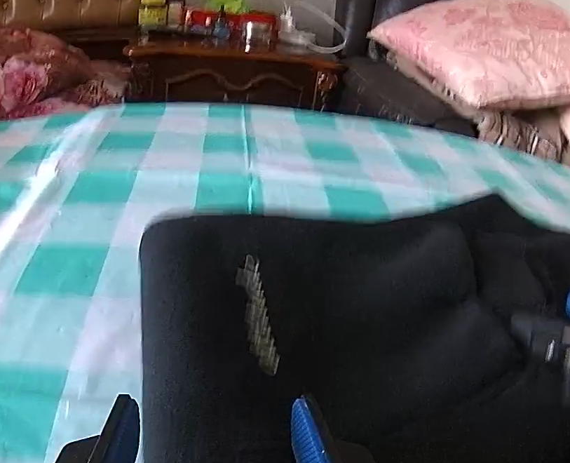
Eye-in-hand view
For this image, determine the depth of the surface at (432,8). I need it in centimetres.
It's 102 cm away.

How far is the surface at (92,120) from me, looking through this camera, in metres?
Around 0.53 m.

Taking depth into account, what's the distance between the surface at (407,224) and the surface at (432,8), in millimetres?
About 1016 mm apart.

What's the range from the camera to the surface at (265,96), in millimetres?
1172 mm, roughly.

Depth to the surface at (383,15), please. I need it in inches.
It's 48 in away.

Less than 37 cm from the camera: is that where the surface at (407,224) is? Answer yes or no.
yes

